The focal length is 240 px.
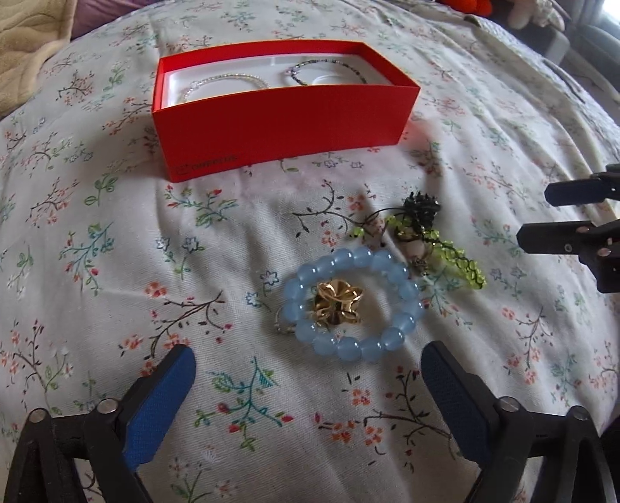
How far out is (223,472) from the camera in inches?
3.71

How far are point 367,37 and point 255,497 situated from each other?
0.495 m

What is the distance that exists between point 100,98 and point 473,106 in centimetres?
43.2

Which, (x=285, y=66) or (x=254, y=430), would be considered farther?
(x=285, y=66)

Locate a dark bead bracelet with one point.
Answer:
(329, 65)

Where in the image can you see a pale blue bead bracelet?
[337, 350]

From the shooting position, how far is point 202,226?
0.502 ft

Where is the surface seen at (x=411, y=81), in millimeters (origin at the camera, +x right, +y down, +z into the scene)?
(75, -134, 171)

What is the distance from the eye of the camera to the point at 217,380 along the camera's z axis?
11.7cm

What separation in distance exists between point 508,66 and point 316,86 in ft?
1.590

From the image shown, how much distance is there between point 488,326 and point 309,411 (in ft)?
0.378

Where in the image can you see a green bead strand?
(460,263)

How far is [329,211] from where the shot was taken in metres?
0.166

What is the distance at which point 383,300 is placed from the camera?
14.7cm

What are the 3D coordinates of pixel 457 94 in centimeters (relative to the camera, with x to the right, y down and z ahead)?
(18.2, -20.6, 27.4)

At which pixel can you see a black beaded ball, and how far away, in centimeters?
(420,206), 17.0 centimeters

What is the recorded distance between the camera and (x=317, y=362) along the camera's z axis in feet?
0.428

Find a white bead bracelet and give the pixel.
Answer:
(224, 81)

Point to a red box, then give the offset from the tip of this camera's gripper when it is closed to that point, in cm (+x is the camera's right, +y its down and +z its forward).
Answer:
(279, 128), offset (-1.9, -11.8, 3.5)

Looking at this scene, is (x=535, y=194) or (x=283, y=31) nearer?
(x=535, y=194)

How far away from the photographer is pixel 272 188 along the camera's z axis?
171 mm

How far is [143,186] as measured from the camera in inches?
6.25

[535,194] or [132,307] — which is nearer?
[132,307]
